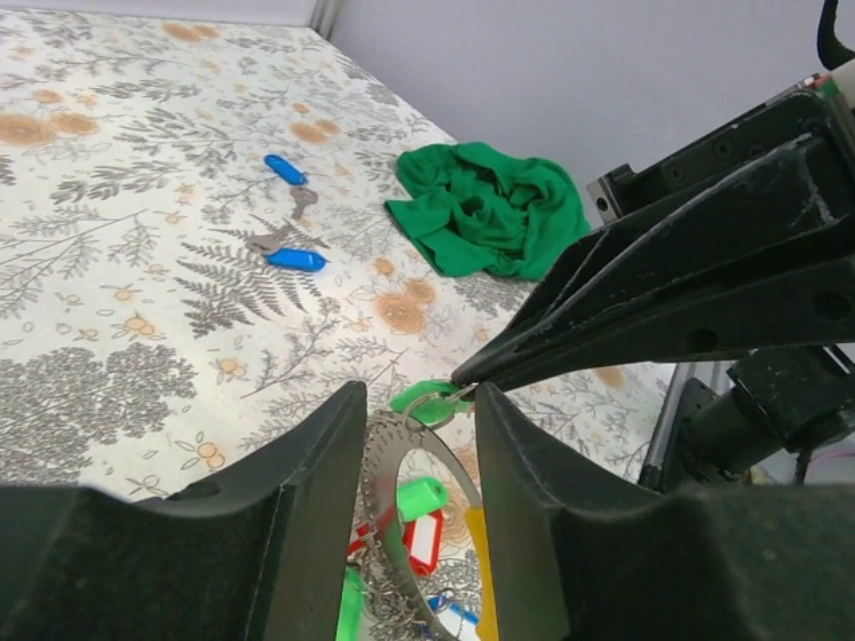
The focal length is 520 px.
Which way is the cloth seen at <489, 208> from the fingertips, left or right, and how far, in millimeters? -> right 65 mm
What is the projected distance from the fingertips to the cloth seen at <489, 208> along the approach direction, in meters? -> roughly 0.352 m
